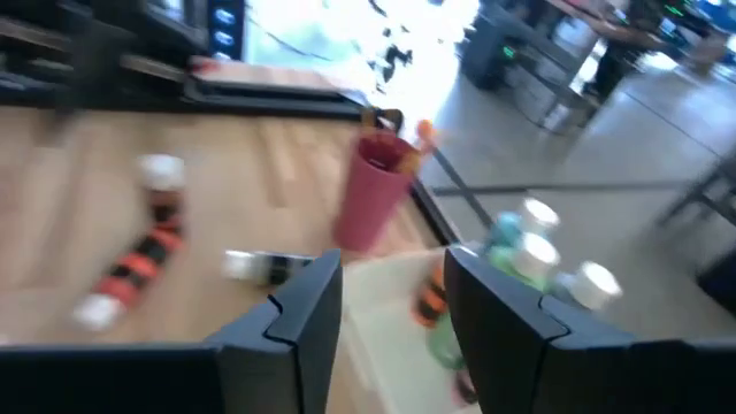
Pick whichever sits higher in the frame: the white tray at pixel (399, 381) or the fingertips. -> The fingertips
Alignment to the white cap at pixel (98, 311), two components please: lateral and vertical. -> Left by 224 mm and down by 128 mm
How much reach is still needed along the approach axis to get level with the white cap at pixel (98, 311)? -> 150 mm
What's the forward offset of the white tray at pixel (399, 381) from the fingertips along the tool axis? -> 172 mm
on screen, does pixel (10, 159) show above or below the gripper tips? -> Above
